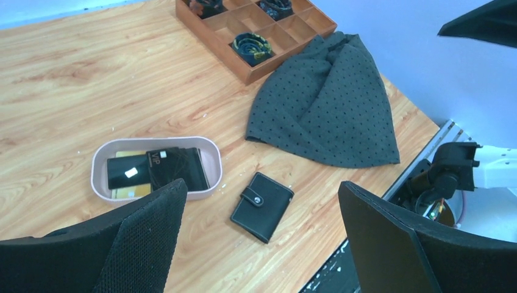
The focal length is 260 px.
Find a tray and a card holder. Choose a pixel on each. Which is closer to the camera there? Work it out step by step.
Tray: at (289, 33), depth: about 71.8 cm
Card holder: at (266, 196), depth: about 45.8 cm
Compare the depths: 45.8 < 71.8
Answer: card holder
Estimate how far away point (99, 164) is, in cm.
40.2
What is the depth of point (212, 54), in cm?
61.4
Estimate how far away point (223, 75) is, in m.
0.591
